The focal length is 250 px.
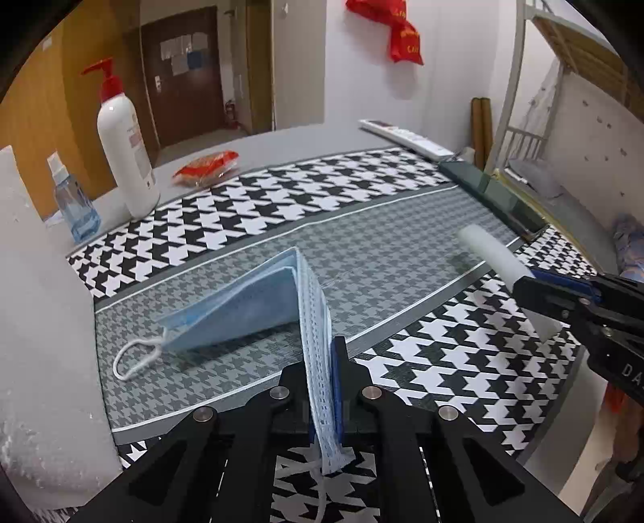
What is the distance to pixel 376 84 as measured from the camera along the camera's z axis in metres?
1.024

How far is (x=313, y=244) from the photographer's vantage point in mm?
189

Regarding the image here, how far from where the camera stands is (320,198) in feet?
0.765

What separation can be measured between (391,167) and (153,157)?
317.3cm

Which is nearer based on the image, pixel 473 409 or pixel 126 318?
pixel 473 409

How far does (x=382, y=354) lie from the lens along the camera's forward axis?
0.134 metres

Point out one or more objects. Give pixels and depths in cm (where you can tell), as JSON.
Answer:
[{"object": "foam strip", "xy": [491, 257], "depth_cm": 13.9}, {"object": "blue spray bottle", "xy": [74, 204]}, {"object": "white pump bottle", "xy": [125, 161]}, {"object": "red packet", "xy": [205, 166], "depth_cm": 24.5}, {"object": "white foam block", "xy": [36, 322]}, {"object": "houndstooth mat", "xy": [402, 226], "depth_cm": 20.7}]

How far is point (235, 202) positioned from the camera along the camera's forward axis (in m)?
0.230

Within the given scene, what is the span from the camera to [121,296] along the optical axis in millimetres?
154

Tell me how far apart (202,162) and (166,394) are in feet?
0.857

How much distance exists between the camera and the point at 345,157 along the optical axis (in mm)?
303

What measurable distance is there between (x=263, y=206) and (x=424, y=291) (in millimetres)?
162

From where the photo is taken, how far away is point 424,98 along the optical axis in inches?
46.96

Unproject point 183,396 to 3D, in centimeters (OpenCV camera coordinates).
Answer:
(-7.9, 6.5, 11.2)

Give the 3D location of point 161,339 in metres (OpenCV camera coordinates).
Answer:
(-0.106, 0.039, 0.133)

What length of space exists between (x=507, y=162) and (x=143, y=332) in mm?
1634

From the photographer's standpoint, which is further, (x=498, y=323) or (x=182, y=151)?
(x=182, y=151)

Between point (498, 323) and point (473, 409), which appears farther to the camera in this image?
point (498, 323)
